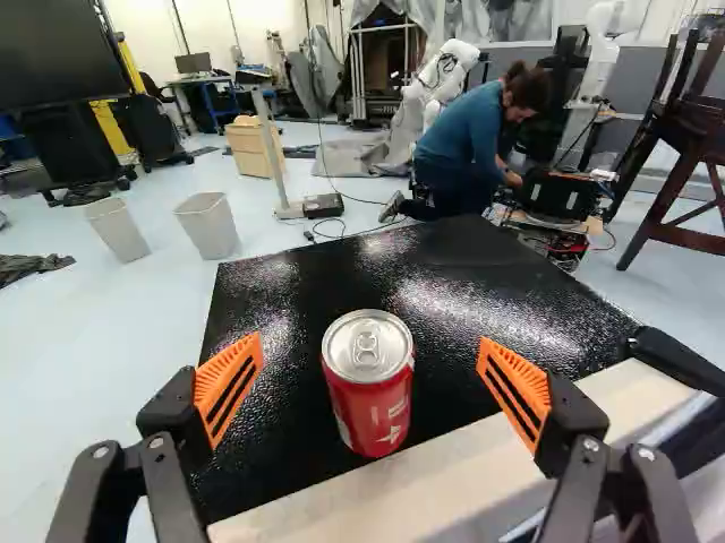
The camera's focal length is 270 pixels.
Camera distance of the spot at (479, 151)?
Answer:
1.48 metres.
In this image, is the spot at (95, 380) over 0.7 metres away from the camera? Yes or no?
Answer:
Yes.
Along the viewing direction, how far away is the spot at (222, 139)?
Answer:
4.99 metres.
